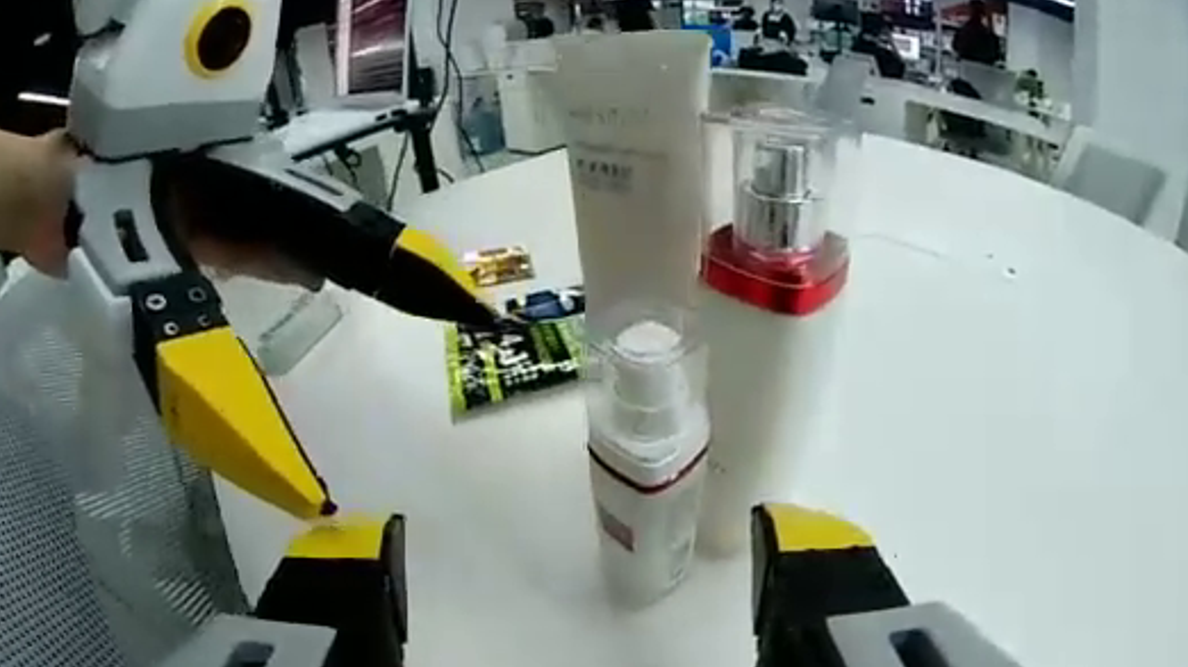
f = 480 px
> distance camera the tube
14.9 centimeters
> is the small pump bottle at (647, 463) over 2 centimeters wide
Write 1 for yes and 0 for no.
1
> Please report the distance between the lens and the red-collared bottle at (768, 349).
12.3 centimeters
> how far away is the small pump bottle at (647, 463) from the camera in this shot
11.6 centimeters
